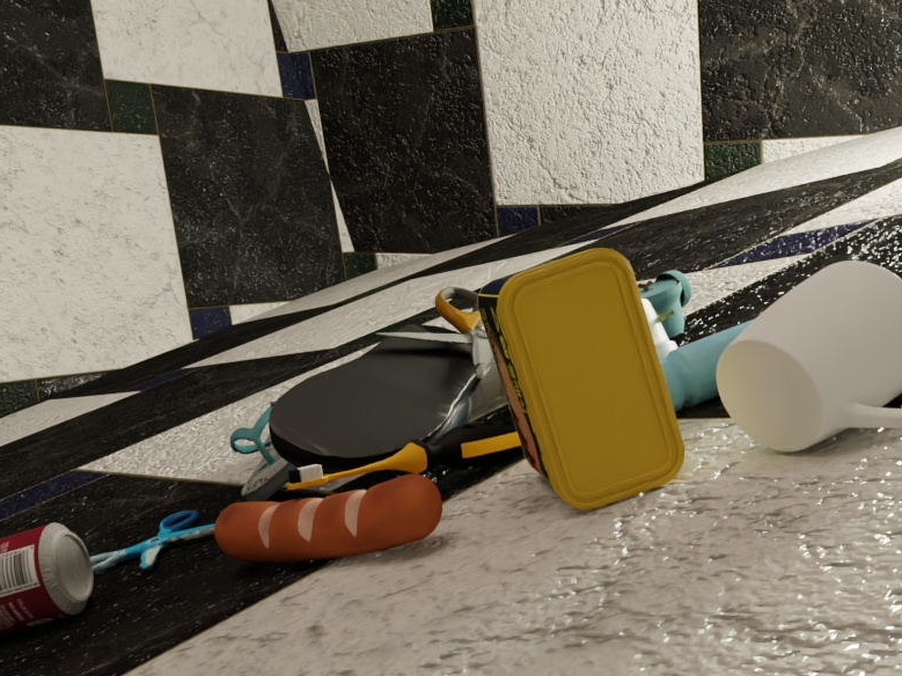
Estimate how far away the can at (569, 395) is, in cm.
62.4
